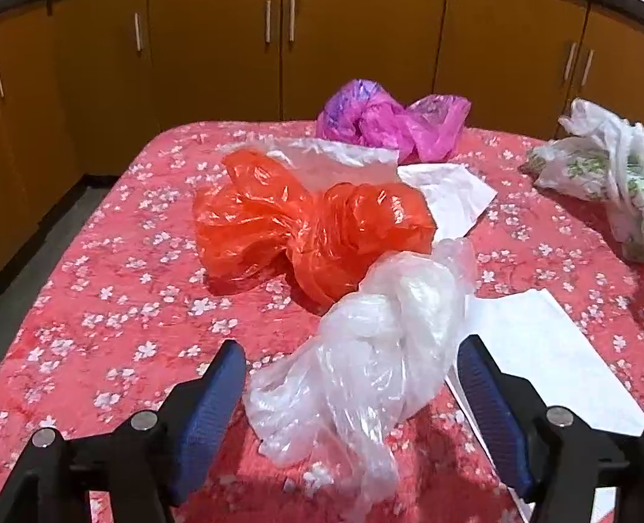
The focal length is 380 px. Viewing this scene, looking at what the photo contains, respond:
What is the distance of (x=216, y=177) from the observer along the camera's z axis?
0.940ft

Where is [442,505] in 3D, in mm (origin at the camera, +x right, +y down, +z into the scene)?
(45, 97, 119)

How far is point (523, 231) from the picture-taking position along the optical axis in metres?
0.247

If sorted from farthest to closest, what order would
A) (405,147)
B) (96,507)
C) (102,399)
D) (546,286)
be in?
(405,147)
(546,286)
(102,399)
(96,507)

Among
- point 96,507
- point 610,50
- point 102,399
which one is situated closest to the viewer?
point 96,507

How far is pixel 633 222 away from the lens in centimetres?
20.4

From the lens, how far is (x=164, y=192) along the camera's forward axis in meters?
0.274

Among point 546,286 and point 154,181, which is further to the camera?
point 154,181

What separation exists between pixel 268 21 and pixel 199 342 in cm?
86.0

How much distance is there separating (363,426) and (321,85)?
2.970ft

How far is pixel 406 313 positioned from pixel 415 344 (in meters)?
0.012

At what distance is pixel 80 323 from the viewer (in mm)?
181

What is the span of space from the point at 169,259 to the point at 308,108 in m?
0.803

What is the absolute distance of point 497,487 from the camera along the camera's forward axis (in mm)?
122

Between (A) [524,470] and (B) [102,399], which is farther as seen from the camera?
(B) [102,399]

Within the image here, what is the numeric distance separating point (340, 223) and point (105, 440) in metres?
0.123

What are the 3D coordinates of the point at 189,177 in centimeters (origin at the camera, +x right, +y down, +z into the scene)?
(-10.8, -6.8, 28.8)

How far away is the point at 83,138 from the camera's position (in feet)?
3.389

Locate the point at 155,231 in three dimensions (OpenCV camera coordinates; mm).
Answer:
(-116, -20, 241)

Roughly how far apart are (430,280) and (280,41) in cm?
87.4

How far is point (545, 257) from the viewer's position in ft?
0.743

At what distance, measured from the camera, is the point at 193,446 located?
0.251 ft

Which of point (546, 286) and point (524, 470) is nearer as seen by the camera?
point (524, 470)
